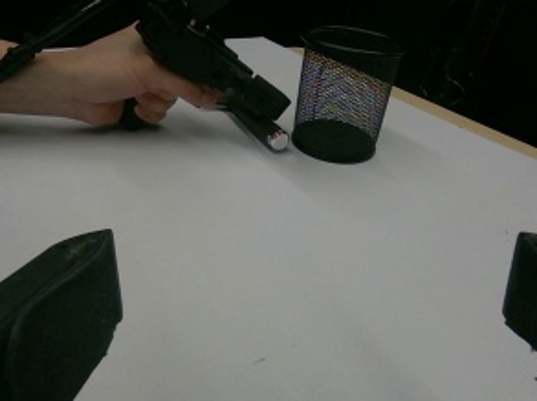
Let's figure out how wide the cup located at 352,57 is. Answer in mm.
77 mm or so.
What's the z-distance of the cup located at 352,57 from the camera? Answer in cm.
Somewhere near 30.8 cm.
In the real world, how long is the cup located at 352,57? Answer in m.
That's around 0.120 m.
